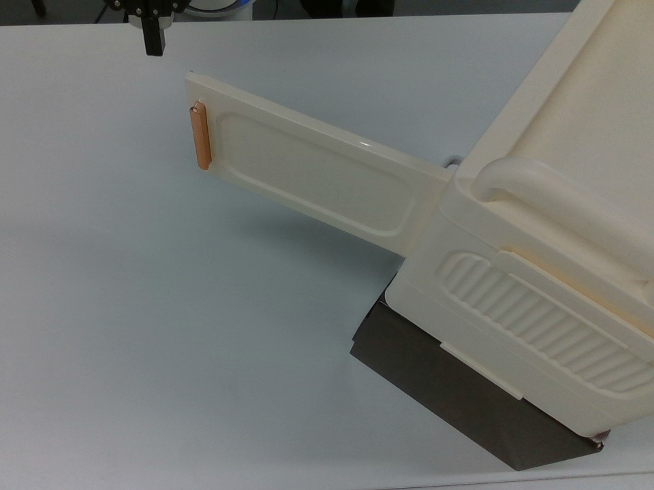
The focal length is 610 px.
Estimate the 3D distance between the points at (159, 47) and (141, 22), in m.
0.029
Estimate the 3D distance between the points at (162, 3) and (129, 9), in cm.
3.2
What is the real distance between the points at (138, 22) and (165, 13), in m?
0.027
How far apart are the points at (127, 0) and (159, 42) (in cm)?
4.6
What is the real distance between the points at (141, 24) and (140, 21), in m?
0.003
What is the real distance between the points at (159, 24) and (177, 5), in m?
0.029
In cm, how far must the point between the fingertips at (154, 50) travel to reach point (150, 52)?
1.2
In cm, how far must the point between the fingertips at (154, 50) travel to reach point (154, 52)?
1.2
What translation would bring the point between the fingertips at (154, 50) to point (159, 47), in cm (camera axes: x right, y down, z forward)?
0.6, 0.1, -1.0
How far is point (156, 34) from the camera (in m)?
0.546
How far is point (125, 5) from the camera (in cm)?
53.2
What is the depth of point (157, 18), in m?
0.533
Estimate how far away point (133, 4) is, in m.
0.526
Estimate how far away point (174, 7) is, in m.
0.524
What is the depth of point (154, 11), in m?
0.529
